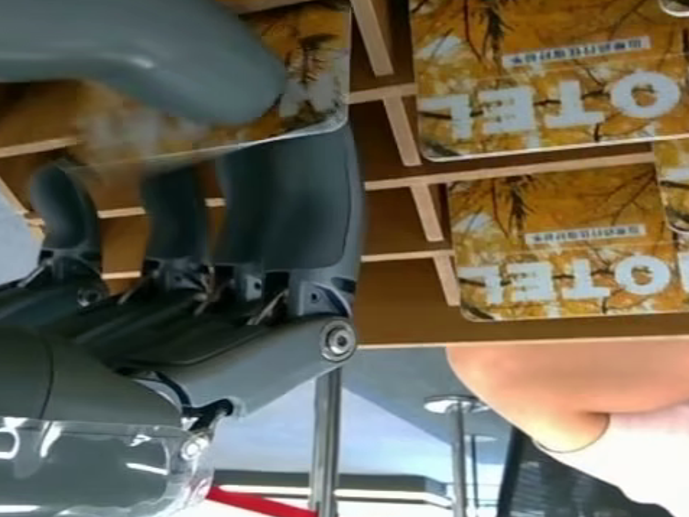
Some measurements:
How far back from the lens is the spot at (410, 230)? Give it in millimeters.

165 millimeters

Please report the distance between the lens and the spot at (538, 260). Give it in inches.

6.1 inches

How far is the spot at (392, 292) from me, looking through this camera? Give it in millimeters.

186 millimeters

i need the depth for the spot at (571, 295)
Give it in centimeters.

15.1 centimeters

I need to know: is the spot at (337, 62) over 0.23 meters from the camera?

no

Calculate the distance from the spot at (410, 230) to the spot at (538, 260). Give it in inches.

1.2 inches

